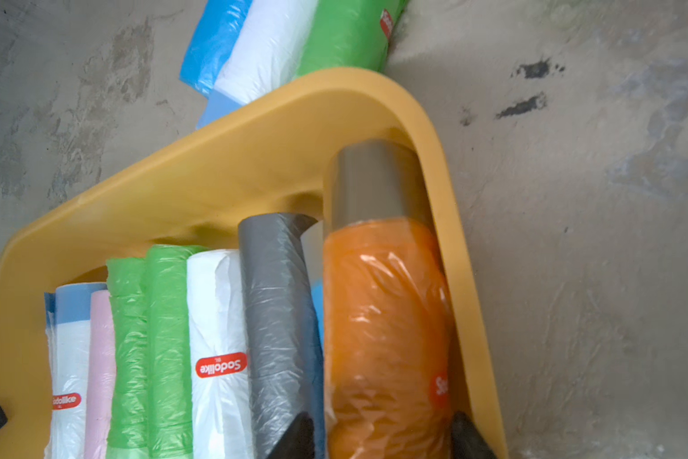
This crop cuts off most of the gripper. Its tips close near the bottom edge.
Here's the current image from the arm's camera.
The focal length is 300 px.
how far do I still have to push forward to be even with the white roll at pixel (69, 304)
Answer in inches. Approximately 5.3 in.
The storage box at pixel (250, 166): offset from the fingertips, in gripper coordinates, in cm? You'd move 6.7 cm left, 6.2 cm up and 9.4 cm forward.
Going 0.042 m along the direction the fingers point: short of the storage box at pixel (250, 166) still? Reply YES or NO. YES.
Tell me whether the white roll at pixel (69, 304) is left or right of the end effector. Pretty sure it's left.
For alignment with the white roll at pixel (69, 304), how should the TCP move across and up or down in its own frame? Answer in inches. To line the gripper up with the white roll at pixel (69, 304) in its own frame, it should move 9.8 in left and 1.7 in down.
